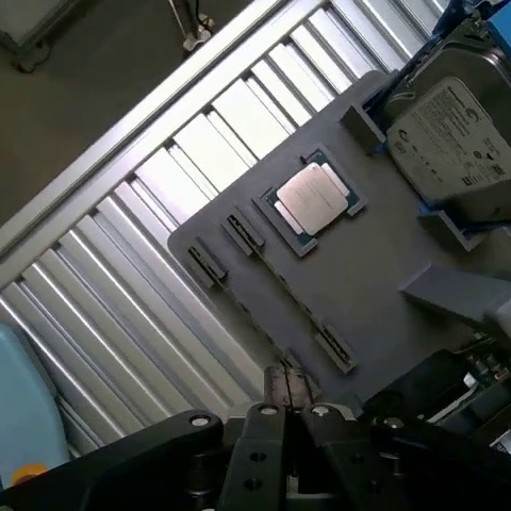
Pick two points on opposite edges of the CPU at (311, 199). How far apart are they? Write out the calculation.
Actual size ~ 4.3 cm
Edges: (293, 176), (330, 222)
Size in the image = sqrt((330 - 293)**2 + (222 - 176)**2) = 59 px
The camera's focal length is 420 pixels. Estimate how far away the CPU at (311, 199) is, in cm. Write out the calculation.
Depth = focal length * actual size / size in the image = 420 * 4.3 / 59 = 30.6 cm
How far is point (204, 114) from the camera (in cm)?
32.8
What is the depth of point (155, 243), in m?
0.332
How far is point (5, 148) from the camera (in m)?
1.190
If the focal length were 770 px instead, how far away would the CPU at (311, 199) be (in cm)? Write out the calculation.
Depth = focal length * actual size / size in the image = 770 * 4.3 / 59 = 56.1 cm
